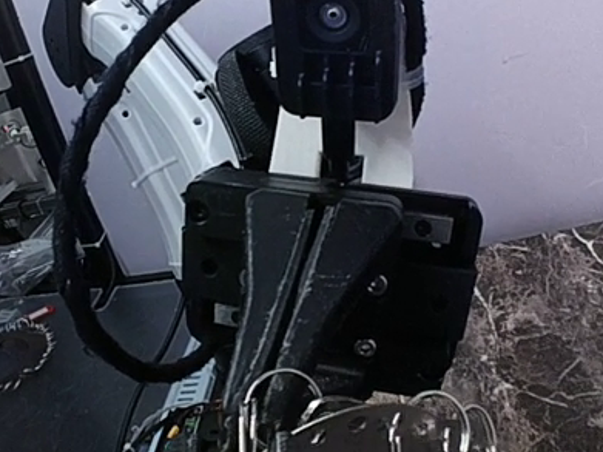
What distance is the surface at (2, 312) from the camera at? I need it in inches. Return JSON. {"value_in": 29.1}
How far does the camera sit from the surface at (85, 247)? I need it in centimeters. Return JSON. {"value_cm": 71.6}
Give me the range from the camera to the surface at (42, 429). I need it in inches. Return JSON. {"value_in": 20.0}
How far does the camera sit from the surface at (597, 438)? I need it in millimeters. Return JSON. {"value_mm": 370}
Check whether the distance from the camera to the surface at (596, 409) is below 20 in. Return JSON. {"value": true}
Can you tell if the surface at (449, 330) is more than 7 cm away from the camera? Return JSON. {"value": true}
